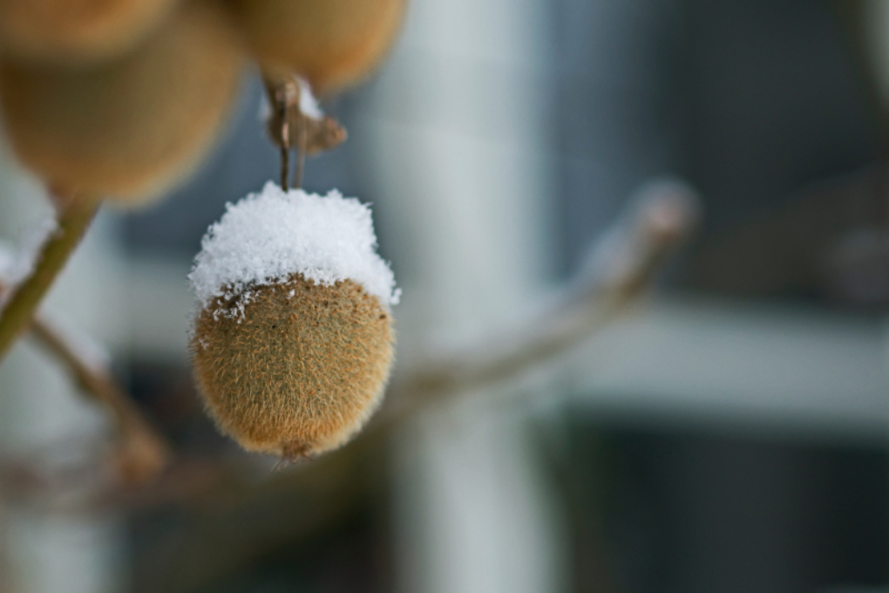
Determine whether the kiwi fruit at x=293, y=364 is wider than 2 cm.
Yep
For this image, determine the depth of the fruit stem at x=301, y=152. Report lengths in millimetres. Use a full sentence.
The distance between the lens and the fruit stem at x=301, y=152 is 275 mm.
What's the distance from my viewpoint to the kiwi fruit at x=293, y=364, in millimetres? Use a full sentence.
The estimated depth of the kiwi fruit at x=293, y=364 from the camera is 258 mm.
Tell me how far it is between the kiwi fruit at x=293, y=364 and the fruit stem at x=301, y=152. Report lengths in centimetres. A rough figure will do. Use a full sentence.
The actual distance between the kiwi fruit at x=293, y=364 and the fruit stem at x=301, y=152 is close to 4 cm.
